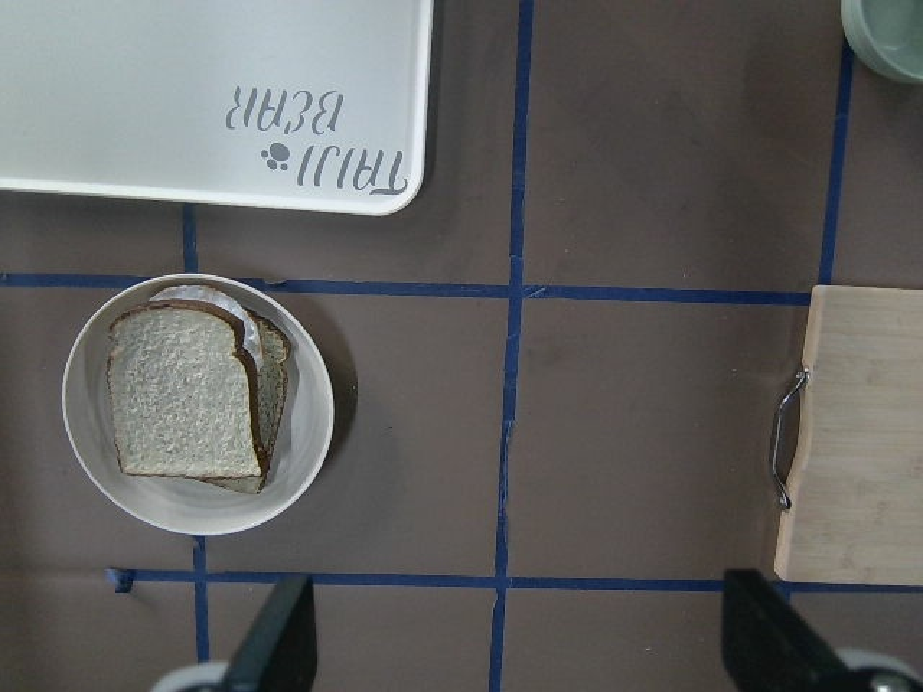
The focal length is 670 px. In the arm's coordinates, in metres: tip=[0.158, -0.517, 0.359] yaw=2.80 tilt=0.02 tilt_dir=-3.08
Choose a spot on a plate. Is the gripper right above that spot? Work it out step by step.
Plate: at (180, 505)
Where the gripper would land: (472, 373)
Error right in the image ≈ -0.227 m
Error up in the image ≈ -0.095 m
Image right, in the arm's axes = (cos(yaw), sin(yaw)) = (cos(2.80), sin(2.80)) = (-0.942, 0.335)
Image up, in the arm's axes = (-sin(yaw), cos(yaw)) = (-0.335, -0.942)
Move = error right * image right + error up * image up = -0.227 * (-0.942, 0.335) + (-0.095) * (-0.335, -0.942) = (0.246, 0.013) m
New position = tip + move = (0.158, -0.517) + (0.246, 0.013) = (0.404, -0.504) m
Length of the move = sqrt(0.246^2 + 0.013^2) = 0.246 m
Lined up (within 0.02 m)? 0.246 >= 0.02, so no
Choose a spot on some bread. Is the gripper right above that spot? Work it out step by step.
Bread: at (180, 371)
Where the gripper would land: (472, 373)
Error right in the image ≈ -0.204 m
Error up in the image ≈ 0.015 m
Image right, in the arm's axes = (cos(yaw), sin(yaw)) = (cos(2.80), sin(2.80)) = (-0.942, 0.335)
Image up, in the arm's axes = (-sin(yaw), cos(yaw)) = (-0.335, -0.942)
Move = error right * image right + error up * image up = -0.204 * (-0.942, 0.335) + 0.015 * (-0.335, -0.942) = (0.187, -0.082) m
New position = tip + move = (0.158, -0.517) + (0.187, -0.082) = (0.345, -0.599) m
Length of the move = sqrt(0.187^2 + (-0.082)^2) = 0.204 m
Lined up (within 0.02 m)? 0.204 >= 0.02, so no
